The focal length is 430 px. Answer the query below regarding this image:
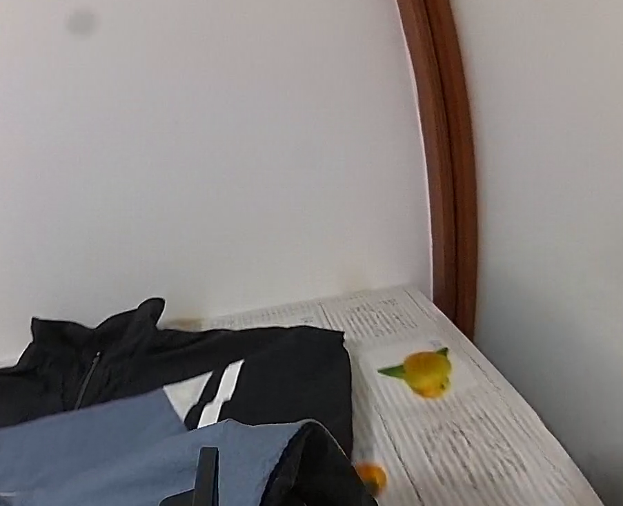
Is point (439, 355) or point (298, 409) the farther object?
point (439, 355)

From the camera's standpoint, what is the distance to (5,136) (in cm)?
44.1

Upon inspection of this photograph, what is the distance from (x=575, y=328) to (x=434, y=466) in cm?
22.8

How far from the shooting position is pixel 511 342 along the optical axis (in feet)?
1.69

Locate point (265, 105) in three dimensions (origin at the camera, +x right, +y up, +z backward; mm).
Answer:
(-50, 188, -516)

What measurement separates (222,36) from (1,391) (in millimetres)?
529

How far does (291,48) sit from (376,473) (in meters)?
0.48

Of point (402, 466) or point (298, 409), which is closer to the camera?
point (402, 466)

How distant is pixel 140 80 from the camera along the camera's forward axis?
0.47 m

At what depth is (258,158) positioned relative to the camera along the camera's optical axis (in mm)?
534

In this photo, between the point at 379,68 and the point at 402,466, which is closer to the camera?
the point at 402,466

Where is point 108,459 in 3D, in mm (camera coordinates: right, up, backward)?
(-171, -172, -303)

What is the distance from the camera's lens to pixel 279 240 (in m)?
0.57

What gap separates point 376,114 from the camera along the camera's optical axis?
55.0 centimetres

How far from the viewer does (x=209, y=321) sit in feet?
1.87

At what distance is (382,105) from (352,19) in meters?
0.12

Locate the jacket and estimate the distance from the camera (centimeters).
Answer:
(31,502), 24.7 centimeters

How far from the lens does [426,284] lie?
0.64 m
